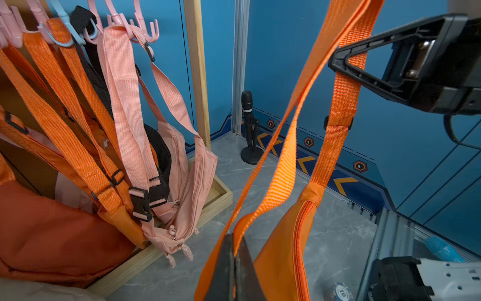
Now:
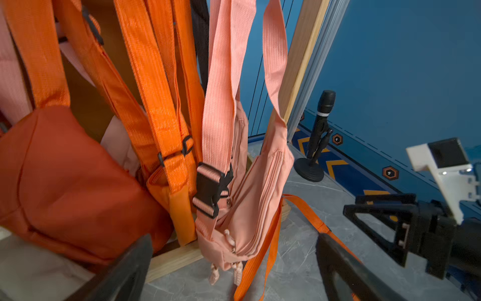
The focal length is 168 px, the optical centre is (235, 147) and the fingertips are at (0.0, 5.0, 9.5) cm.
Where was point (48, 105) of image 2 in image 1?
[0, 184]
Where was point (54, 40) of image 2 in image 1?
out of view
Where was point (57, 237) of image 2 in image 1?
[33, 269]
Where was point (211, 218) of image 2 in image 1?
[148, 222]
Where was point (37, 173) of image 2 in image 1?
[2, 232]
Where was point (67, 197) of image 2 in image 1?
[32, 240]
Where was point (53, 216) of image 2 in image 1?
[25, 256]
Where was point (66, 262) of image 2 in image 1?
[46, 284]
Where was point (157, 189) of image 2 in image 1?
[103, 214]
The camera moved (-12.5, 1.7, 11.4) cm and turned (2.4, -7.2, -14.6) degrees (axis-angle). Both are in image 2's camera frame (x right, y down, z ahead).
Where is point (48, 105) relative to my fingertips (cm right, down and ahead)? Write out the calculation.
Match in image 1: (0, 184)
Lens distortion: small, but non-square pixels can throw off triangulation
Depth by eye ≈ 16.8 cm
Right of the camera ≈ -18.7 cm
Down from the camera ≈ -4.0 cm
From the fingertips = (right, down, depth) − fingertips = (-18.7, -4.0, 16.8) − (0.0, 5.0, 9.5) = (-18.7, -9.0, 7.3) cm
Between the fingers? no
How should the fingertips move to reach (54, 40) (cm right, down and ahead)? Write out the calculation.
Match in image 1: out of view, so can't triangulate
Depth by eye ≈ 16.4 cm
Right of the camera ≈ -17.7 cm
Down from the camera ≈ -9.9 cm
From the fingertips = (right, down, depth) − fingertips = (-17.7, -9.9, 16.4) − (0.0, 5.0, 9.5) = (-17.7, -14.9, 6.9) cm
Between the fingers? no
